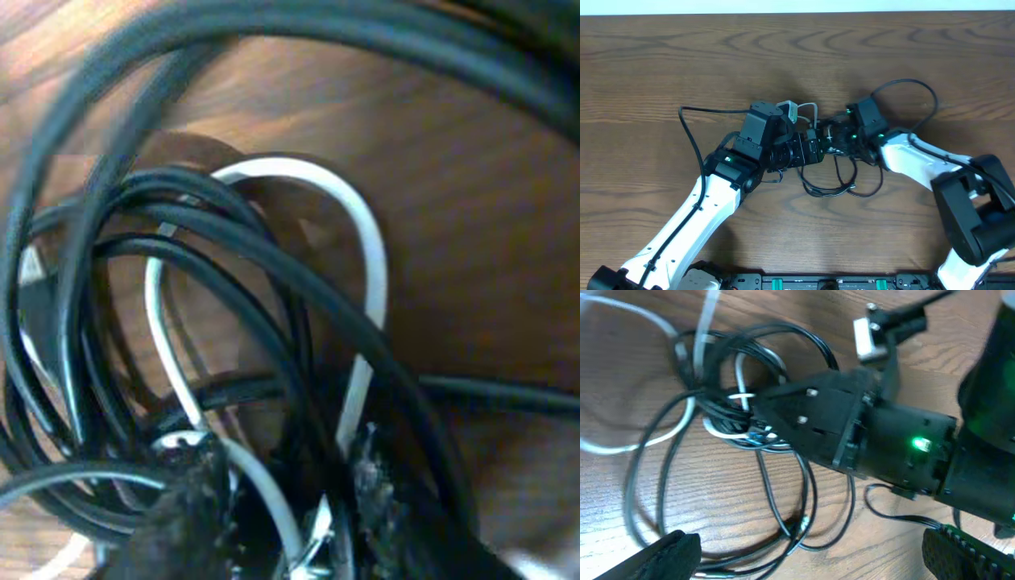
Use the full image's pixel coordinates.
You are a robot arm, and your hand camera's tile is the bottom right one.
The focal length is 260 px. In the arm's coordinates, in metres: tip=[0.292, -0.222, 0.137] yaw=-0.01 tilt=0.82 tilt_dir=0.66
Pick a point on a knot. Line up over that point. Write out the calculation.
Knot: pixel (735, 403)
Spot straight below the gripper: (688, 480)
Offset right in the picture ~ 0.031 m
Offset up in the picture ~ 0.063 m
Picture right, in the arm's axes = (cos(yaw), sin(yaw)) = (cos(-0.01), sin(-0.01)) = (1.000, -0.010)
Picture up, in the arm's axes = (-sin(yaw), cos(yaw)) = (0.010, 1.000)
Move = offset right * picture right + offset up * picture up = 0.031 * (1.000, -0.010) + 0.063 * (0.010, 1.000) = (0.032, 0.063) m
Target = tip + move = (0.292, -0.222) + (0.032, 0.063) = (0.324, -0.159) m
Distance to move = sqrt(0.032**2 + 0.063**2) = 0.071 m
Already lined up (within 0.02 m)? 0.071 >= 0.02, so no
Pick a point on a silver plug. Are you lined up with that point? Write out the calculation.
Silver plug: pixel (868, 339)
Spot straight below the gripper: (688, 480)
Offset right in the picture ~ 0.108 m
Offset up in the picture ~ 0.114 m
Picture right, in the arm's axes = (cos(yaw), sin(yaw)) = (cos(-0.01), sin(-0.01)) = (1.000, -0.010)
Picture up, in the arm's axes = (-sin(yaw), cos(yaw)) = (0.010, 1.000)
Move = offset right * picture right + offset up * picture up = 0.108 * (1.000, -0.010) + 0.114 * (0.010, 1.000) = (0.109, 0.113) m
Target = tip + move = (0.292, -0.222) + (0.109, 0.113) = (0.401, -0.109) m
Distance to move = sqrt(0.109**2 + 0.113**2) = 0.157 m
Lined up (within 0.02 m)? 0.157 >= 0.02, so no
